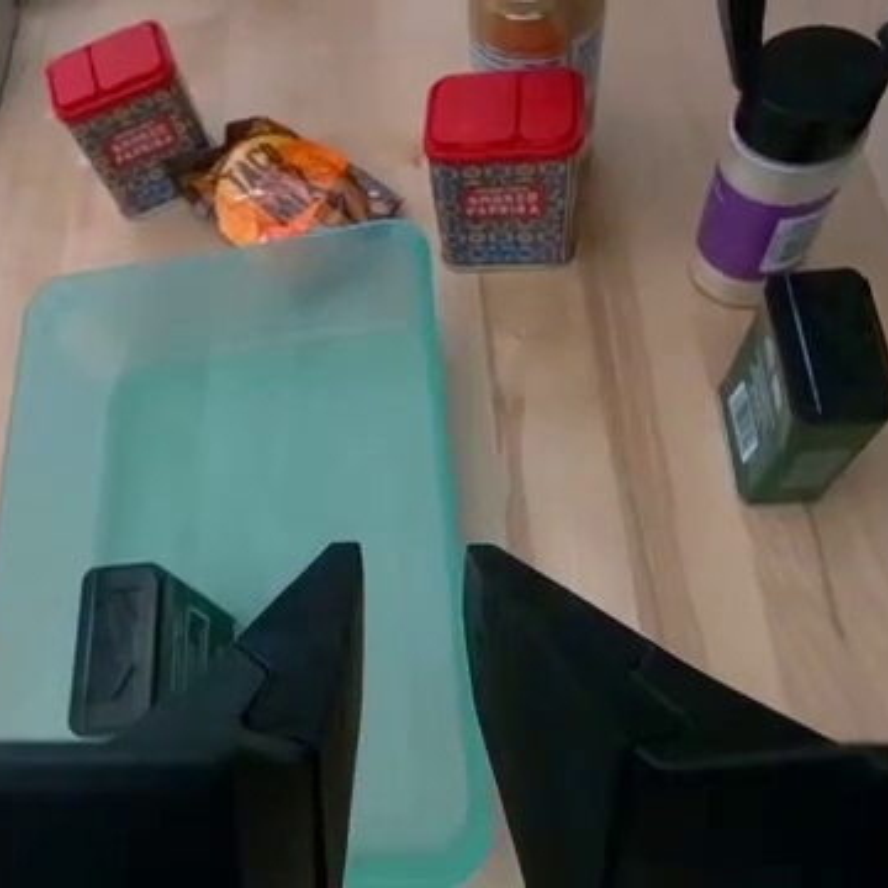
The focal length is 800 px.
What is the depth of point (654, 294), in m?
0.373
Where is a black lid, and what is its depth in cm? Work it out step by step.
Location: (825, 72)
Edge pixels: (753, 65), (866, 122)
Span in pixels = sqrt((866 - 753)^2 + (122 - 65)^2) = 127 px
Physical span: about 4.2 cm
Depth = focal length * physical span / span in pixels = 800 * 4.2 / 127 = 26.5 cm
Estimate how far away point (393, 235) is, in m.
0.343
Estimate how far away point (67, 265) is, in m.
0.462
